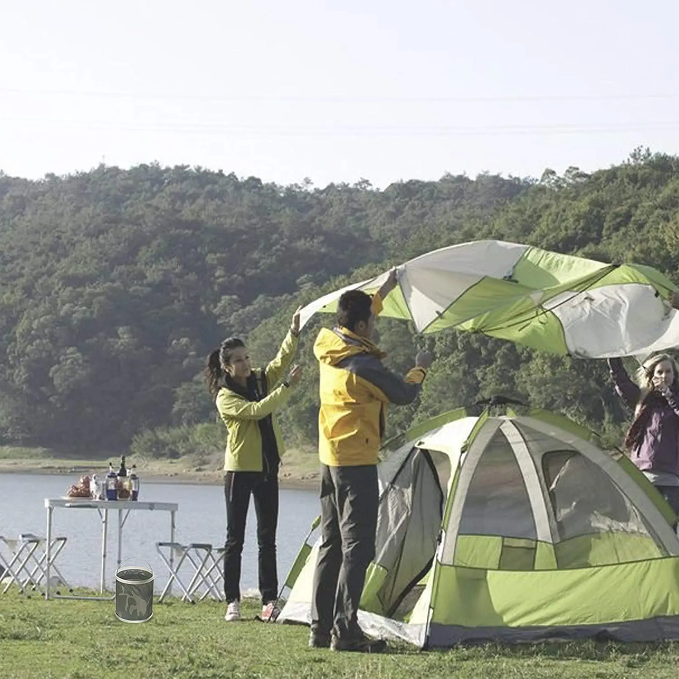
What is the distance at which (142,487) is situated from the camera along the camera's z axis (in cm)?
7690

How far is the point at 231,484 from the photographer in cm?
1323

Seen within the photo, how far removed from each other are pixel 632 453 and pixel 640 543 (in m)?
1.02

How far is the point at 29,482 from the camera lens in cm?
7910

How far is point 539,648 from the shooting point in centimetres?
1096

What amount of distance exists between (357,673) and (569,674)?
0.93 meters

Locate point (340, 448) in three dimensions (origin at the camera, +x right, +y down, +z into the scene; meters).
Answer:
(0.00, 0.49, 10.74)

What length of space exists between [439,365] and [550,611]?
61.0 m

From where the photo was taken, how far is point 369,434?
10756mm

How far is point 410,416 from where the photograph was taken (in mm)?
75455

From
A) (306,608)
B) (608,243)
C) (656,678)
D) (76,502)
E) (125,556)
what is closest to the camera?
(656,678)

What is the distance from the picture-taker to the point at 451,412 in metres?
13.1

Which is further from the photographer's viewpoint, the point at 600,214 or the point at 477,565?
the point at 600,214

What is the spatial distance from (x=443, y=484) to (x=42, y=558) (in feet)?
15.9

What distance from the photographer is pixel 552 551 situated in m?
12.7

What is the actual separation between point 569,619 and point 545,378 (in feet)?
169

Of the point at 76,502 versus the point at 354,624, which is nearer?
the point at 354,624

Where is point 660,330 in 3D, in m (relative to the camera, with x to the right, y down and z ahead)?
(1.72, -0.05, 12.85)

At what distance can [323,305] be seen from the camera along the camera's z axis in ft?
41.3

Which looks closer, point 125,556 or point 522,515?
point 522,515

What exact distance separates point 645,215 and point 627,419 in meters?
11.5

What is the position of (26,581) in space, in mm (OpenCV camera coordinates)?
(-2200, 1704, 16865)

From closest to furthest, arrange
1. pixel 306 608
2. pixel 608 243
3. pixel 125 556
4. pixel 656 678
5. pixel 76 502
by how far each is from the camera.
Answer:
pixel 656 678 → pixel 306 608 → pixel 76 502 → pixel 125 556 → pixel 608 243
